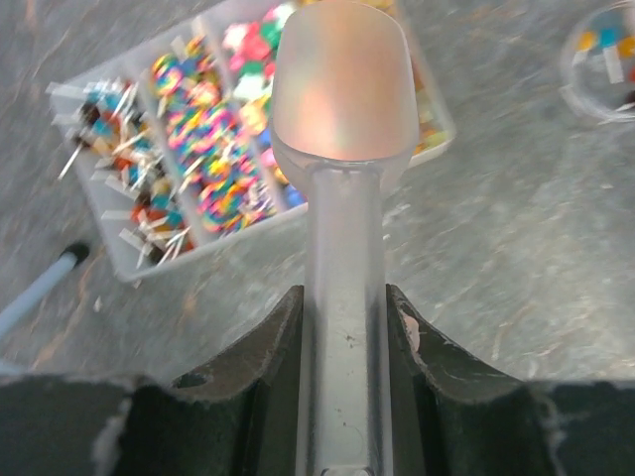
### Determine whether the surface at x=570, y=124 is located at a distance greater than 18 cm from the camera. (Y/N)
Y

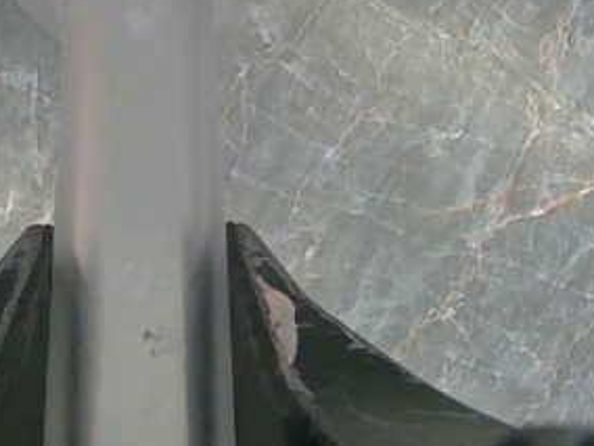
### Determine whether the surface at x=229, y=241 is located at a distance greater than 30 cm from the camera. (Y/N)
N

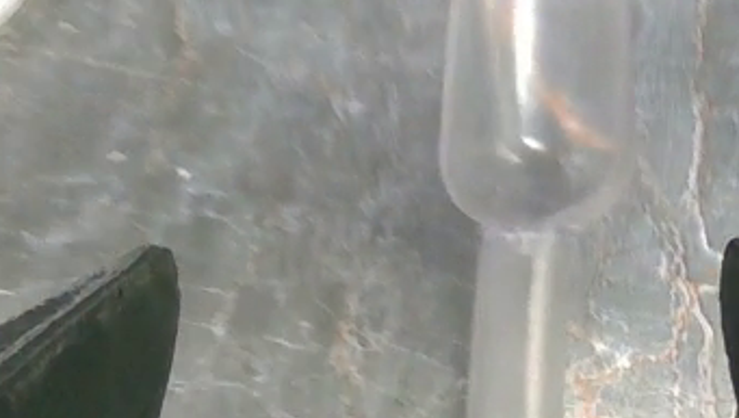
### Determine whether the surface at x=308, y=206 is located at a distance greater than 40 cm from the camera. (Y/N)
N

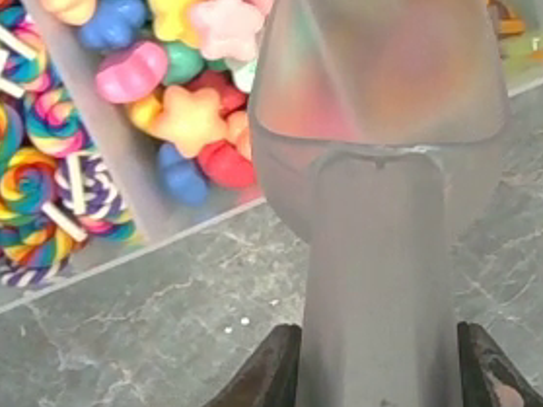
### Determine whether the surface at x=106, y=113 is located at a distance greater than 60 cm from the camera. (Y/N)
N

